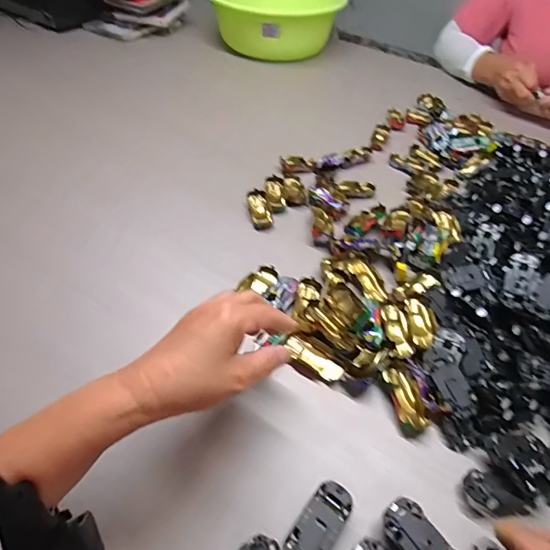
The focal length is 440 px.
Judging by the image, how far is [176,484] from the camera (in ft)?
1.17

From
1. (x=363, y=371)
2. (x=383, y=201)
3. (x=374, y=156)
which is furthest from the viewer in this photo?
(x=374, y=156)

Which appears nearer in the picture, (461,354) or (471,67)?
(461,354)

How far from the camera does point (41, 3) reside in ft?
3.70

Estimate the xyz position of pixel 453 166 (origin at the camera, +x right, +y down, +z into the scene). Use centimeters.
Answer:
(28.7, -17.4, 69.9)

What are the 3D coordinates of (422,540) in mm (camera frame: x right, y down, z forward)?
(107, 192, 314)

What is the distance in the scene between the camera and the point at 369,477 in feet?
1.20

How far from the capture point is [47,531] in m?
0.28

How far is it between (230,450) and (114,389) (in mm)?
144

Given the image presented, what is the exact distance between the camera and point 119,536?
0.32m

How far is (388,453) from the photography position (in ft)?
1.25

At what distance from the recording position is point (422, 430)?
0.39 m

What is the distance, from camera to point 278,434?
15.35 inches

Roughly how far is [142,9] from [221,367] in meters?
0.99

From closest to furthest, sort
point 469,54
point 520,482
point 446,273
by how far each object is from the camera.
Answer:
point 520,482, point 446,273, point 469,54

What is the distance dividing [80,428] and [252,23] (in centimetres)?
99.9

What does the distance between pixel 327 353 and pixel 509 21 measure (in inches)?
35.80

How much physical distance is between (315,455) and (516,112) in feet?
2.79

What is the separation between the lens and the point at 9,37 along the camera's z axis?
0.99 m

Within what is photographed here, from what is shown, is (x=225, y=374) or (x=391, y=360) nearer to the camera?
(x=225, y=374)

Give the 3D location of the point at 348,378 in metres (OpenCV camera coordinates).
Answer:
(0.071, 0.098, 0.415)

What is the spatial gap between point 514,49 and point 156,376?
1.06 meters

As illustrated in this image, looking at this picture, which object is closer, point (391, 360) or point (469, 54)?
point (391, 360)
